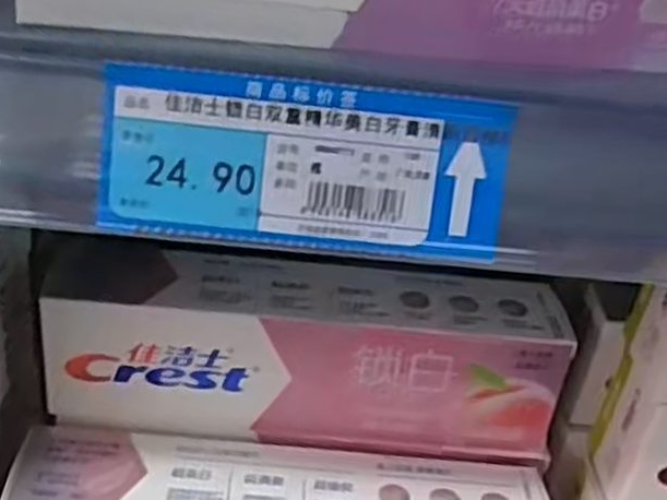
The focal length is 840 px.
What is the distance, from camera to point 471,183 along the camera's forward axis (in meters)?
0.212

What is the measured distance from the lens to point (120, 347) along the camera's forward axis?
317 mm

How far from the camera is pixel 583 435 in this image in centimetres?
36.1

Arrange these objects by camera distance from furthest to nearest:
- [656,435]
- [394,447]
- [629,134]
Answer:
[394,447] > [656,435] > [629,134]

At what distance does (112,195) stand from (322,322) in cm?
12.9

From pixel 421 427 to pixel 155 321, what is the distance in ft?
0.376

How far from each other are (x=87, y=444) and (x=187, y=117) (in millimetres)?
169

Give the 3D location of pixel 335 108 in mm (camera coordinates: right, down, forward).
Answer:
(1, -34, 205)

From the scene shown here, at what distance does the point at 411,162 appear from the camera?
21.1 centimetres

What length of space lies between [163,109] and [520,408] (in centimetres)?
20.1

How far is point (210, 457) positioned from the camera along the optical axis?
1.054ft

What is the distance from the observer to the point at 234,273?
13.19 inches

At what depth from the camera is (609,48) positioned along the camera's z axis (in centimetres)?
23.3

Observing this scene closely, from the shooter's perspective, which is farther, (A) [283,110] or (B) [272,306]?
(B) [272,306]

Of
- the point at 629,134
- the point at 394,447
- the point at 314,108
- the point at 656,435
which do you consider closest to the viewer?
the point at 314,108

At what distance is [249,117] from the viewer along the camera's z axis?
20.5 cm

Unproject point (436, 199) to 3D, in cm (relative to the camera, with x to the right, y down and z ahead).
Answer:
(2.6, -1.3, 21.3)

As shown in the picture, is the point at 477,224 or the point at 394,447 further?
the point at 394,447

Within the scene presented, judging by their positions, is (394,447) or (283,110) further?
(394,447)

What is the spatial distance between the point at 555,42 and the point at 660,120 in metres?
0.035

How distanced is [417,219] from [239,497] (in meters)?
0.148

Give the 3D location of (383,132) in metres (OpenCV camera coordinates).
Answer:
(0.012, -0.029, 0.208)

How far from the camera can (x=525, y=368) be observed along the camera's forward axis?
327 millimetres
